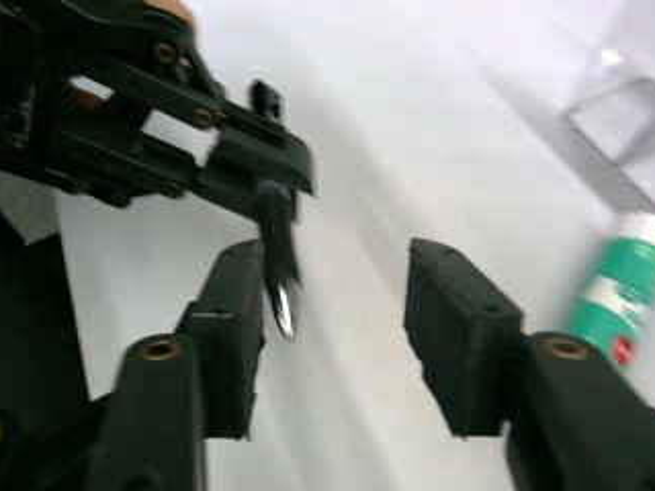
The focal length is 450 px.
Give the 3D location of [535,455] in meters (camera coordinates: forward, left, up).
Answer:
(0.065, -0.029, -0.030)

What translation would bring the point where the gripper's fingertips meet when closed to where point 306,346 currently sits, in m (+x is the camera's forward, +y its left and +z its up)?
(0.090, 0.011, -0.040)

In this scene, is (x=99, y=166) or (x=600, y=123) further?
(x=600, y=123)

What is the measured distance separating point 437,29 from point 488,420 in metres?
0.278

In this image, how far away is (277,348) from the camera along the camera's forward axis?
0.666 feet

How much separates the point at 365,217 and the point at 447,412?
0.156 m

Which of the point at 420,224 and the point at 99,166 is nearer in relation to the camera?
the point at 99,166

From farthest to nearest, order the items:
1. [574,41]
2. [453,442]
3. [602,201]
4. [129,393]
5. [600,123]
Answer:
[574,41] > [600,123] > [602,201] > [453,442] > [129,393]

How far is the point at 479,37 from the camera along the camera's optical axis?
286mm

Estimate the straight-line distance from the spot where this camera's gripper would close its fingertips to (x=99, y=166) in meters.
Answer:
0.098

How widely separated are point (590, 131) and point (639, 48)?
0.056 meters

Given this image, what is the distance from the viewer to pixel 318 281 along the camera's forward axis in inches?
8.54

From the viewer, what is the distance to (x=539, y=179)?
0.235m

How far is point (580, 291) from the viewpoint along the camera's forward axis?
20.7 cm

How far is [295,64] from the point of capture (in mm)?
288

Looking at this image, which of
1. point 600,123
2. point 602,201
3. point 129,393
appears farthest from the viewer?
point 600,123

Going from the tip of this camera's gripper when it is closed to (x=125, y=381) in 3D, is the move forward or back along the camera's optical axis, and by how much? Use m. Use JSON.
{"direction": "back", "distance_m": 0.053}

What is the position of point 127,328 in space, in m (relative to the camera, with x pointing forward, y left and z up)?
(0.211, 0.098, -0.041)

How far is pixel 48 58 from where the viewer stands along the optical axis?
129 mm

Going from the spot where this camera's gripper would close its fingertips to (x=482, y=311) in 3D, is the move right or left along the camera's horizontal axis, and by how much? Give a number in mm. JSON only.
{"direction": "right", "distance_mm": 23}

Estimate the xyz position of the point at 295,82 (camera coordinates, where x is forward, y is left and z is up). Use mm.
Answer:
(280, 21, 103)

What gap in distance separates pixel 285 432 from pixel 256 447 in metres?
0.013

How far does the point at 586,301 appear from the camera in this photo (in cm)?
18.5

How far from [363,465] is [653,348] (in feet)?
0.429

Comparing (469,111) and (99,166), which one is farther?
(469,111)

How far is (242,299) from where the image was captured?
0.252ft

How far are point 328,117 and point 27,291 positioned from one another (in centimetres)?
20.5
